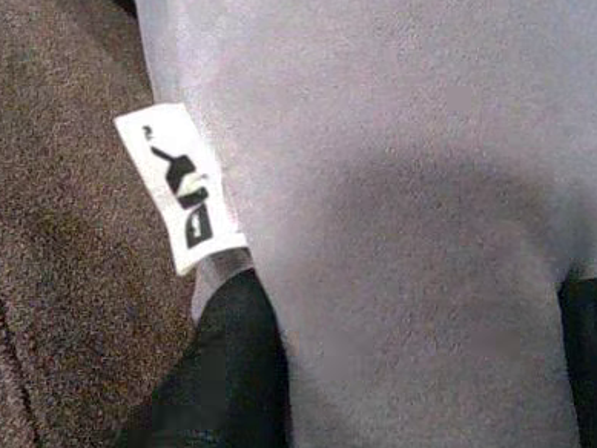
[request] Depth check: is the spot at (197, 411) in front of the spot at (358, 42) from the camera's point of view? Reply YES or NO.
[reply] YES
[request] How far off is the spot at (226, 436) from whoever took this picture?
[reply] Estimated at 2.5 inches.
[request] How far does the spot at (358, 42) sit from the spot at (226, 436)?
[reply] approx 2.4 inches
